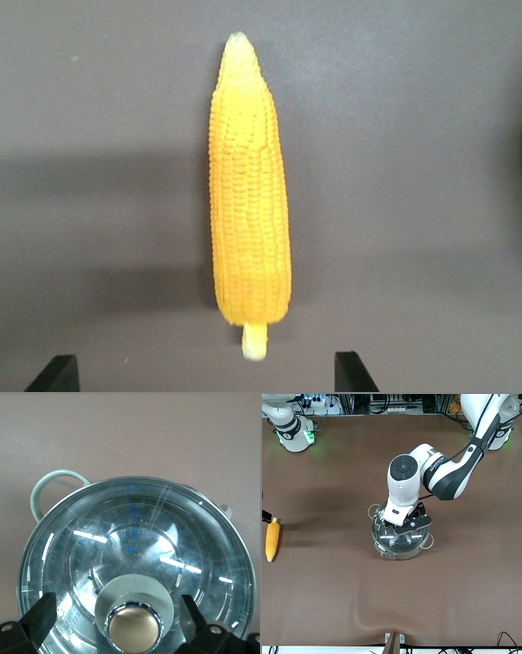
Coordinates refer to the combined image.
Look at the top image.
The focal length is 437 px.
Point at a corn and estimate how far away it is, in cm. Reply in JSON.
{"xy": [247, 210], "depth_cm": 26.1}
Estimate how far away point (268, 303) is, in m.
0.27
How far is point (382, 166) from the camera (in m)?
0.30
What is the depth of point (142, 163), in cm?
29.4
